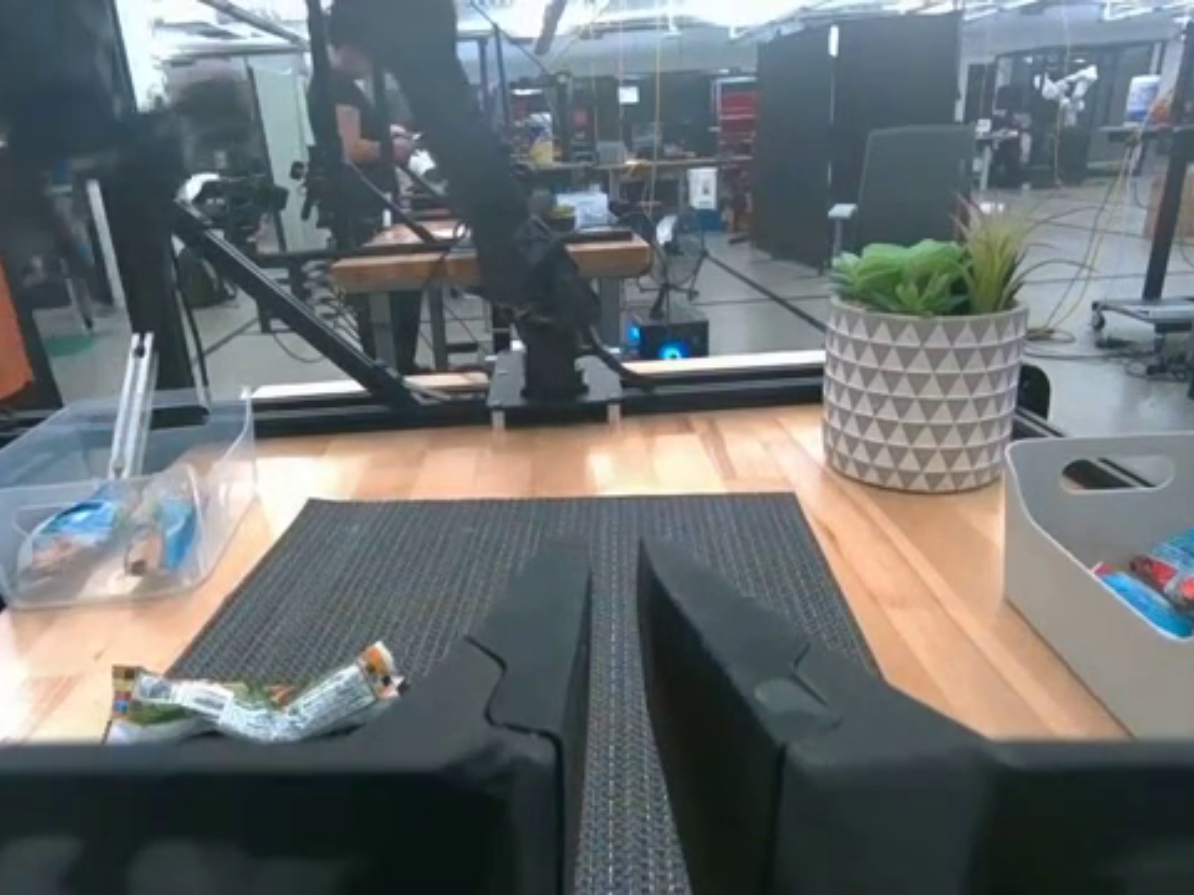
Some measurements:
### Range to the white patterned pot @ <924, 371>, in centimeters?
52.9 cm

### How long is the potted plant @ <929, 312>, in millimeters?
173 mm

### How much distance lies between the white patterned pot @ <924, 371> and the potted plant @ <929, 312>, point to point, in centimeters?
4.2 cm

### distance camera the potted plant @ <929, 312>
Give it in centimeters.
53.8 cm

